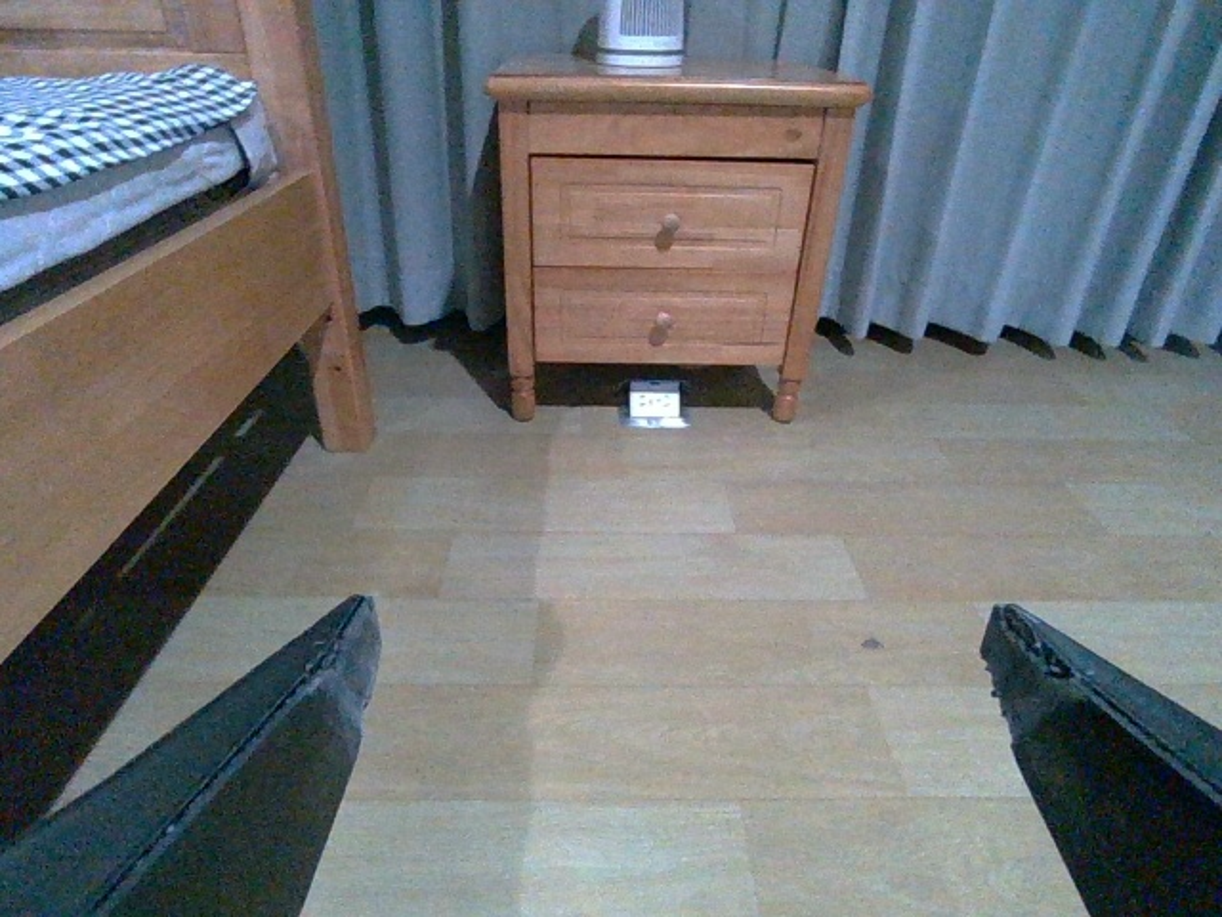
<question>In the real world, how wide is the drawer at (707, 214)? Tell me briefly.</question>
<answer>The drawer at (707, 214) measures 14.0 centimeters across.</answer>
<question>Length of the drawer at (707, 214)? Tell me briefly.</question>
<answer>The physical length of the drawer at (707, 214) comes to roughly 37.4 centimeters.</answer>
